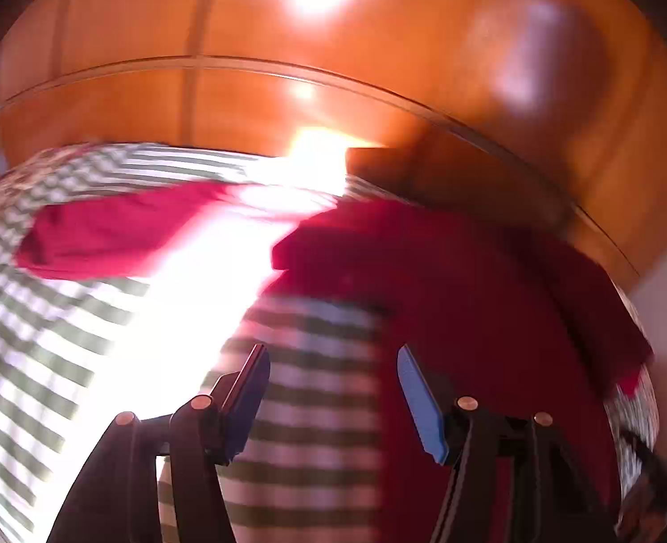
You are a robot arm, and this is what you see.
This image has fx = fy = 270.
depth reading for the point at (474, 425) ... 62 mm
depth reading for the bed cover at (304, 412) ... 170 mm
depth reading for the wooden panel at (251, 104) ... 379 mm
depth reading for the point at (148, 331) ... 170 mm
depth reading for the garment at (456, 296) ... 274 mm
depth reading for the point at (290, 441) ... 154 mm
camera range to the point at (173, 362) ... 165 mm
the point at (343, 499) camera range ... 135 mm
